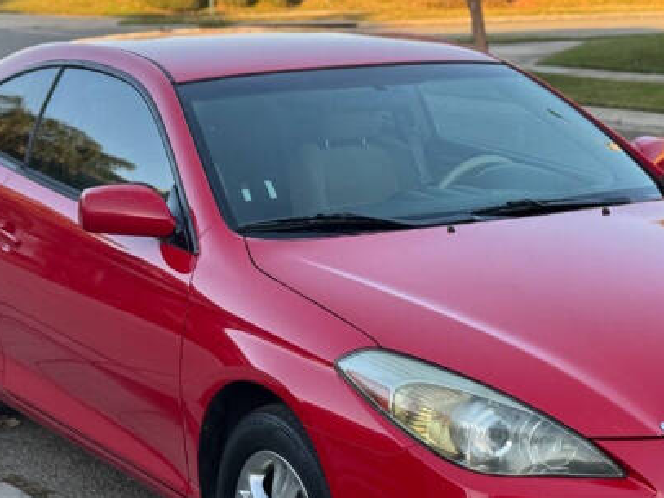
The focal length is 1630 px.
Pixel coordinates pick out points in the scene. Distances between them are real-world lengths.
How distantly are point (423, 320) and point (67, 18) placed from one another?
37.4 metres

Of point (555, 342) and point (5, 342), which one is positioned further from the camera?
point (5, 342)

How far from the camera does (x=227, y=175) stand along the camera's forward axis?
496 centimetres

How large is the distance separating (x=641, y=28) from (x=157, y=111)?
31.9 metres

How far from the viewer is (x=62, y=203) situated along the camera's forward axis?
5.51 metres

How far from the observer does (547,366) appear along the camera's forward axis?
3942 mm

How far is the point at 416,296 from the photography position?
4.28m

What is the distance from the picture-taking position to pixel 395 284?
436cm

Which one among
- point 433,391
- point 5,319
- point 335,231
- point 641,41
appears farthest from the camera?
point 641,41

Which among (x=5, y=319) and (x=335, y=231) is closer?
(x=335, y=231)

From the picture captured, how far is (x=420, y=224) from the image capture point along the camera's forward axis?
4.86 meters

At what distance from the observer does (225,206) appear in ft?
15.9

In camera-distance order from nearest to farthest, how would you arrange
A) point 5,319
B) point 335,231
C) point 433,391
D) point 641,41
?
point 433,391 < point 335,231 < point 5,319 < point 641,41

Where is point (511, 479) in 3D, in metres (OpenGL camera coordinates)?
(0.41, -0.53, -3.74)

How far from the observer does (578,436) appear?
3780mm

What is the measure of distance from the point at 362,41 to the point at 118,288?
142cm

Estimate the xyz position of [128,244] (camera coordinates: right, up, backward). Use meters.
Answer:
(-0.62, 0.01, -5.05)

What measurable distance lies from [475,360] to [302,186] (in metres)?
1.21

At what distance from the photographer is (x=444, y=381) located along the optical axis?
393 centimetres

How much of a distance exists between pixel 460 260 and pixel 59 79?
2066mm

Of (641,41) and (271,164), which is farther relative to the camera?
(641,41)

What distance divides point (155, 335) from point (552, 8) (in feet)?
140

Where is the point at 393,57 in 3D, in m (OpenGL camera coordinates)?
(0.21, 0.66, -5.65)
